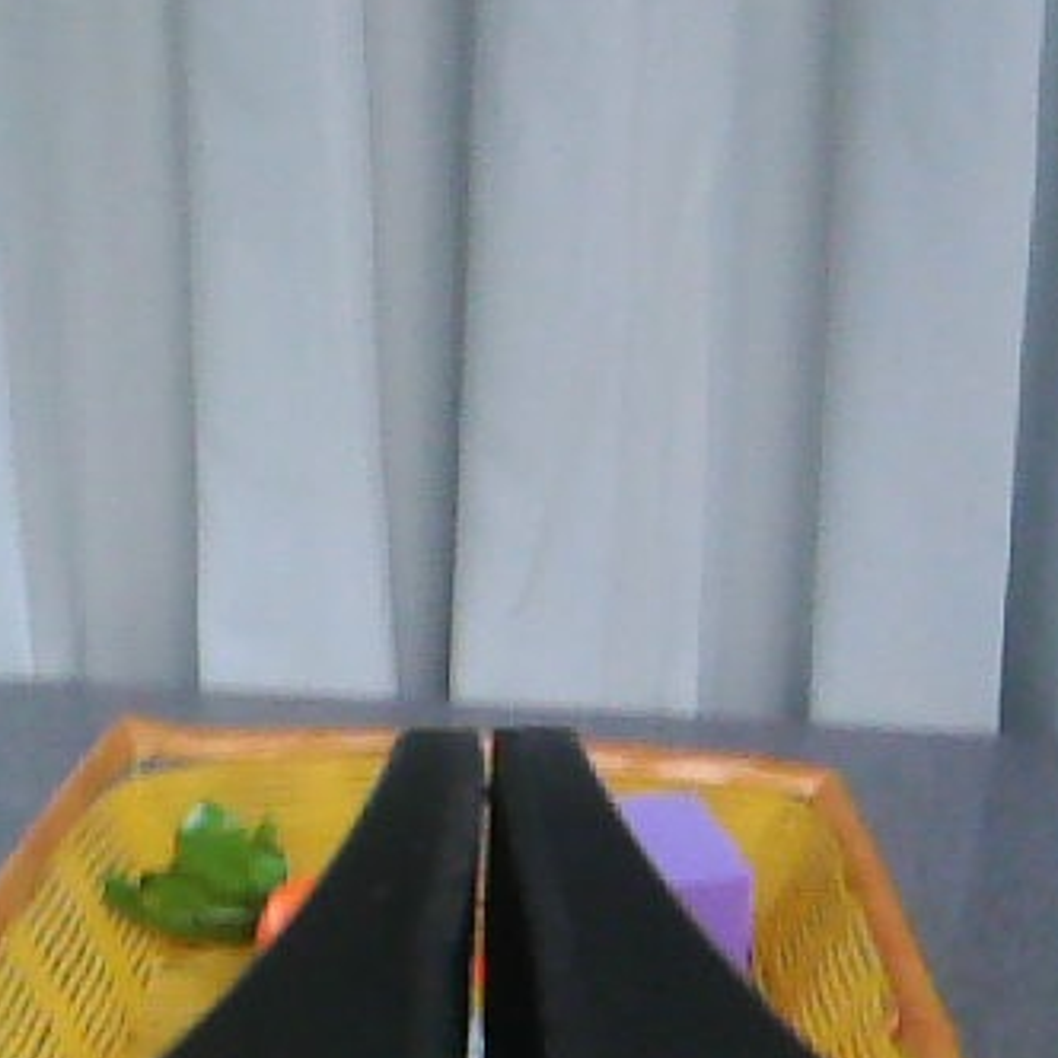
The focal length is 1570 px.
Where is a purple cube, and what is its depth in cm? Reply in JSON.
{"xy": [689, 846], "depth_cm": 54.1}
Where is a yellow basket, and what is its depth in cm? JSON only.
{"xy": [52, 999], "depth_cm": 48.7}
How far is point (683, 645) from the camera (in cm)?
78.6
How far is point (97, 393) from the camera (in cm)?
79.6
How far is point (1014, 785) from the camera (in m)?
0.740
